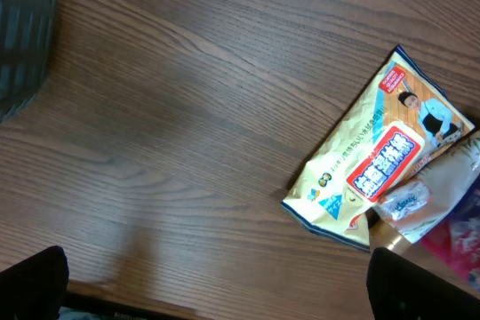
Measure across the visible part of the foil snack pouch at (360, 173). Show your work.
Actual span ≈ 22.5 cm
Edge pixels: (312, 231), (436, 86)
Span in pixels = √((436 - 312)² + (231 - 86)²) = 191 px
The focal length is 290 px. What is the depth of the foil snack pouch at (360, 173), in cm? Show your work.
Depth = focal length × actual span / span in pixels = 290 × 22.5 / 191 = 34.2 cm
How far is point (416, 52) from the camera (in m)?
0.34
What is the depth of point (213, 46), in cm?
30.9
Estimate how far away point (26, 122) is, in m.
0.31
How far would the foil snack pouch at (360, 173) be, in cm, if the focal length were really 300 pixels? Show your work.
Depth = focal length × actual span / span in pixels = 300 × 22.5 / 191 = 35.3 cm
